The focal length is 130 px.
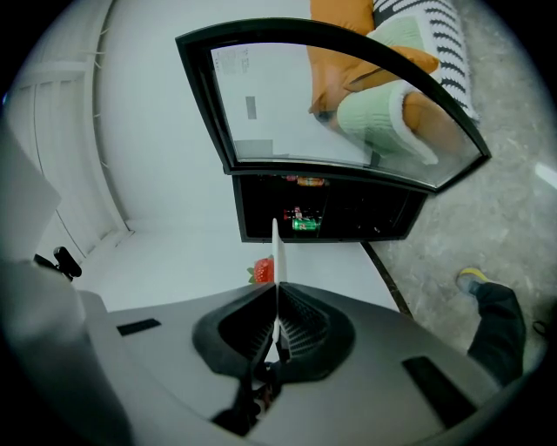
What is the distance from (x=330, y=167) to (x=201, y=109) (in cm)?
37.8

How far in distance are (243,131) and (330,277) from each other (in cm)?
88.3

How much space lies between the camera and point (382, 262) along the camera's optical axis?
0.841m

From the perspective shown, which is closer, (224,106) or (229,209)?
(224,106)

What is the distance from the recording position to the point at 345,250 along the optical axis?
96.6 centimetres

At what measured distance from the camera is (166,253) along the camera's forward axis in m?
0.898

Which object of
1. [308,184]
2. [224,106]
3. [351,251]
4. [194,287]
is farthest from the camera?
[351,251]

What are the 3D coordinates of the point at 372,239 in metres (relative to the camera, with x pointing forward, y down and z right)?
(0.636, 0.105, 0.511)

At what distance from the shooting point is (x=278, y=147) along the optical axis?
34.5 centimetres

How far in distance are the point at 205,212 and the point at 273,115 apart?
3.279 ft

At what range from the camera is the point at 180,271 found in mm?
794

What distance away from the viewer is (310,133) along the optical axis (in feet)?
1.014

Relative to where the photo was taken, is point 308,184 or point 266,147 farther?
point 308,184

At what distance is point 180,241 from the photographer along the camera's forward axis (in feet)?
3.316

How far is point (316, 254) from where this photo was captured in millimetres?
939

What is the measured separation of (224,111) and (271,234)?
1.683ft

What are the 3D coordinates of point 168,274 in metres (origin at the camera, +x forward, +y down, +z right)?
(0.758, 0.396, -0.816)

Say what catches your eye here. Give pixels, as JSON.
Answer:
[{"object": "strawberry", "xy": [263, 271]}]
